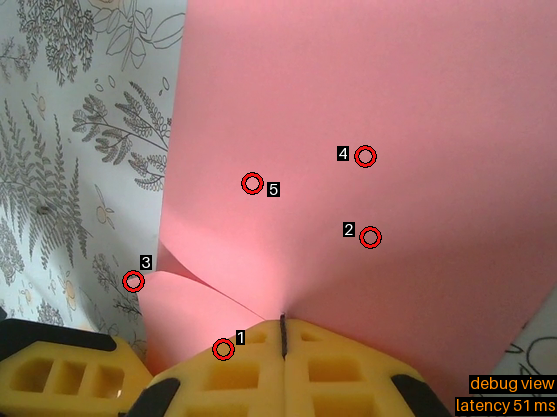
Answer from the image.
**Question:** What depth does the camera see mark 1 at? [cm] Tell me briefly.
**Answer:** The distance between the lens and mark 1 is 7 cm.

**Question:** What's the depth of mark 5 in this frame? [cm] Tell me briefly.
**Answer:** The camera sees mark 5 at a depth of 9 cm.

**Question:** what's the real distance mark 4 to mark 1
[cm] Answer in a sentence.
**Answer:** Mark 1 lies at a distance from mark 4 of about 5 cm.

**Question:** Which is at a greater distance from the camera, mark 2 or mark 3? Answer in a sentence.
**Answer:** From the camera's viewpoint, the farther of mark 2 and mark 3 is mark 3.

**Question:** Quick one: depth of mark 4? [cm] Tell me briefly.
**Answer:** The camera's distance to mark 4 comes out to 7 cm.

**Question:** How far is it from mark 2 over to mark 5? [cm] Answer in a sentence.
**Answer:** The real-world distance between mark 2 and mark 5 is approximately 4 cm.

